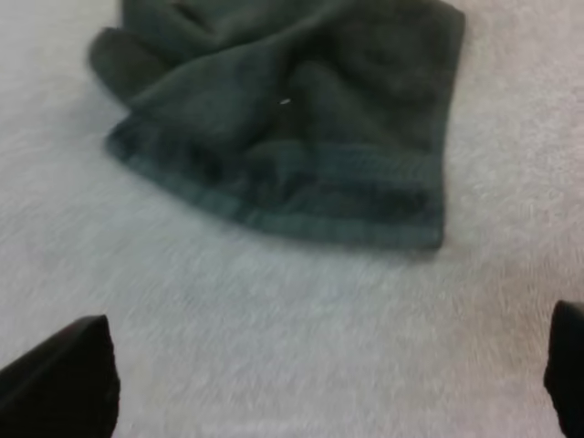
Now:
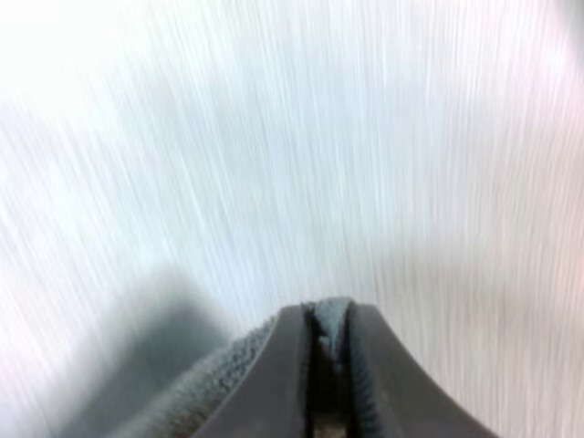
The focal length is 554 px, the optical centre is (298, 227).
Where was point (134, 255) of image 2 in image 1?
out of view
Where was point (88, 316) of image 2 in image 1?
out of view
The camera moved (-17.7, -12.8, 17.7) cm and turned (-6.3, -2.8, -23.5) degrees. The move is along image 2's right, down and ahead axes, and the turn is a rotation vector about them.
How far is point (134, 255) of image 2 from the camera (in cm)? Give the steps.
Match in image 1: out of view, so can't triangulate
Depth by eye ≈ 29.2 cm
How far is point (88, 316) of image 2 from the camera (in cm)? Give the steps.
Match in image 1: out of view, so can't triangulate
Depth by eye ≈ 29.1 cm
